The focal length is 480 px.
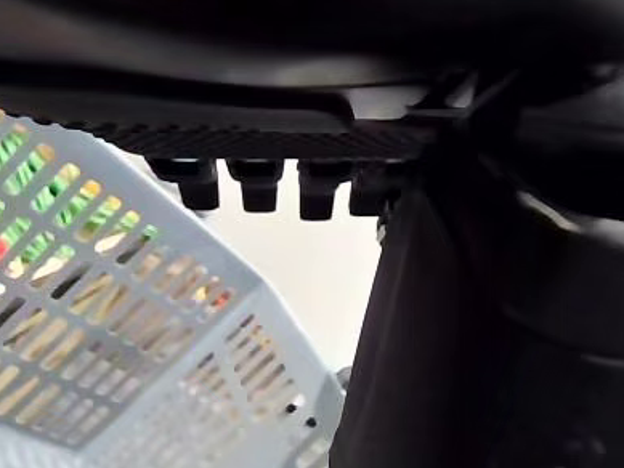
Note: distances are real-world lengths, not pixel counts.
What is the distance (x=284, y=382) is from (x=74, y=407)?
153mm

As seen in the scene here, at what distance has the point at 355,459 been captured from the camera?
7.0cm

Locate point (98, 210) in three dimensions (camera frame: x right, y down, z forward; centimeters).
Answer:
(-12.1, -1.3, 26.6)

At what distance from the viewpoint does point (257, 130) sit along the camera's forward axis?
6.5cm

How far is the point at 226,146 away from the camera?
0.245 feet

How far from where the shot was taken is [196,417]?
0.307 metres

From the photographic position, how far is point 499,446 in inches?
1.87

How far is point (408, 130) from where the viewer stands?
0.064 m

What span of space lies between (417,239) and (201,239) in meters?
0.254

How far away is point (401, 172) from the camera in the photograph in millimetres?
88

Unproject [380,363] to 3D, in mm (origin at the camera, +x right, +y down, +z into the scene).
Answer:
(9, 18, 64)

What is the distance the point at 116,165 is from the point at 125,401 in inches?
6.97

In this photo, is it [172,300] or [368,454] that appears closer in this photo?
[368,454]

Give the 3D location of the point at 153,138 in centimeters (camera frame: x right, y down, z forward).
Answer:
(-2.4, -1.4, 7.1)

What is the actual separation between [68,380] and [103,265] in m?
0.091

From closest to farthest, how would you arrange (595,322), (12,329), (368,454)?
(595,322)
(368,454)
(12,329)

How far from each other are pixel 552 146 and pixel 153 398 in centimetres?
33.6

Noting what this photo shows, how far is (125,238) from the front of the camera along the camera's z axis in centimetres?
28.0

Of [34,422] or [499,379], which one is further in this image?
[34,422]

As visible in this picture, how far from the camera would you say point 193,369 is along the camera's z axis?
32.8cm

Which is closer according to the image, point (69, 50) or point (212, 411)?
point (69, 50)

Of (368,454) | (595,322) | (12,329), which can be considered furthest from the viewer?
(12,329)

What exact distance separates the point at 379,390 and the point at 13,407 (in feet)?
1.062
